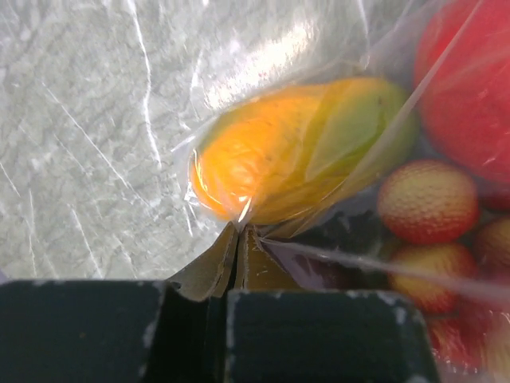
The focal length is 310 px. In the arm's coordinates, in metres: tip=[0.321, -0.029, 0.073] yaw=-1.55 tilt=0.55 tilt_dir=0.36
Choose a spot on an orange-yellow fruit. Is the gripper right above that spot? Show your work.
Orange-yellow fruit: at (427, 203)
Spot straight below the gripper: (264, 188)
Offset right in the image: about 0.078 m
Offset up in the image: about 0.021 m, after correcting for the viewing angle (in raw pixels, the point is below the landing spot)
Image right, in the arm's axes = (cos(yaw), sin(yaw)) = (cos(-1.55), sin(-1.55)) = (0.021, -1.000)
Image up, in the arm's axes = (-sin(yaw), cos(yaw)) = (1.000, 0.021)
Move = offset right * image right + offset up * image up = 0.078 * (0.021, -1.000) + 0.021 * (1.000, 0.021) = (0.023, -0.078) m
New position = tip + move = (0.321, -0.029) + (0.023, -0.078) = (0.344, -0.107) m
Length of the move = sqrt(0.023^2 + (-0.078)^2) = 0.081 m
Lined up (within 0.02 m)? 0.081 >= 0.02, so no
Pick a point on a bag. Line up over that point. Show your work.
Bag: at (363, 167)
Spot straight below the gripper: (264, 188)
Offset right in the image: about 0.053 m
Offset up in the image: about 0.032 m
Image right, in the arm's axes = (cos(yaw), sin(yaw)) = (cos(-1.55), sin(-1.55)) = (0.021, -1.000)
Image up, in the arm's axes = (-sin(yaw), cos(yaw)) = (1.000, 0.021)
Move = offset right * image right + offset up * image up = 0.053 * (0.021, -1.000) + 0.032 * (1.000, 0.021) = (0.033, -0.052) m
New position = tip + move = (0.321, -0.029) + (0.033, -0.052) = (0.354, -0.081) m
Length of the move = sqrt(0.033^2 + (-0.052)^2) = 0.062 m
Lined up before moving (within 0.02 m)? 0.062 >= 0.02, so no
